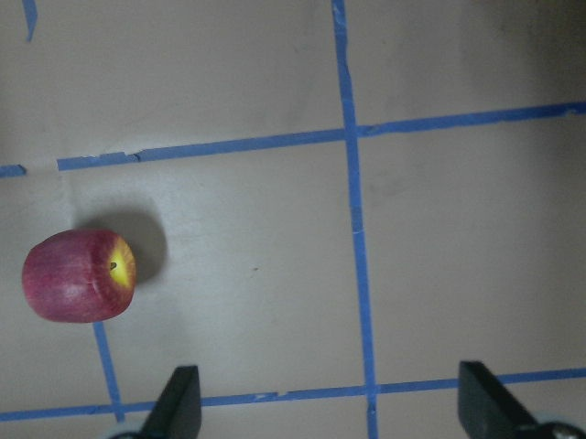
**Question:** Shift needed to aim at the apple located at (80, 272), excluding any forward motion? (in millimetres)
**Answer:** Left 172 millimeters and up 1 millimeter.

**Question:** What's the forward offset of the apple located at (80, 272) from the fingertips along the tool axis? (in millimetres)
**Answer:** 157 millimeters.

